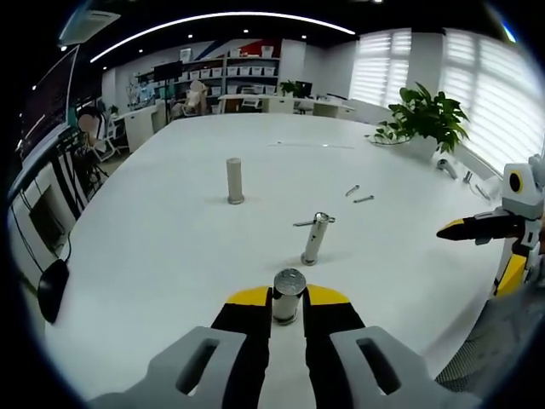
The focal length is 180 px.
pixel x=370, y=273 camera depth: 18.1 cm.
depth to pixel x=160, y=77: 213.9 cm.
estimated 3D distance, pixel x=212, y=88 to pixel x=370, y=273: 520.9 cm.
camera depth of pixel x=257, y=223: 23.1 cm.
pixel x=212, y=88 distance to camera: 372.6 cm.
pixel x=363, y=190/pixel x=186, y=124 farther from lens: Pixel x=186, y=124.
